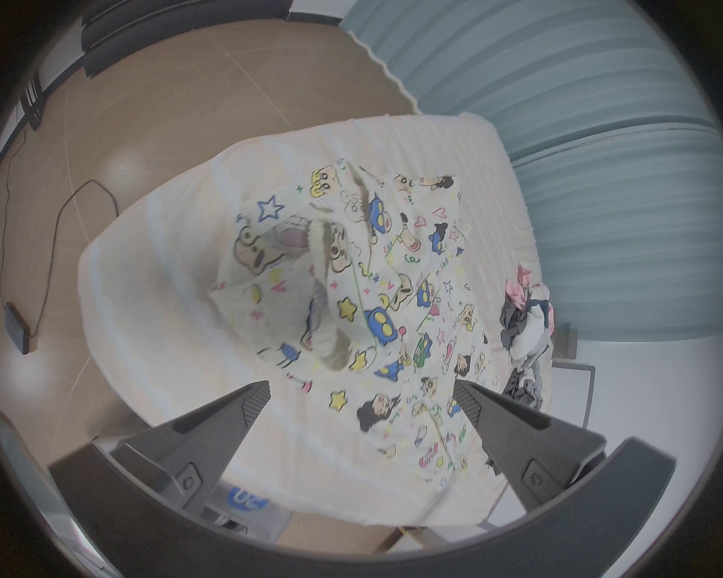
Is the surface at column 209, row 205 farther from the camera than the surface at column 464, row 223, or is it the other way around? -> The surface at column 464, row 223 lies farther out.
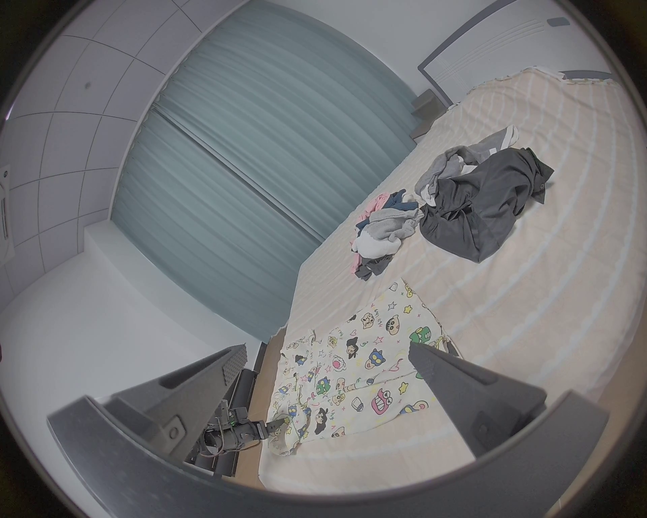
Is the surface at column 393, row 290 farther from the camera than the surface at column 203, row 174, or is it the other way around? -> The surface at column 203, row 174 lies farther out.
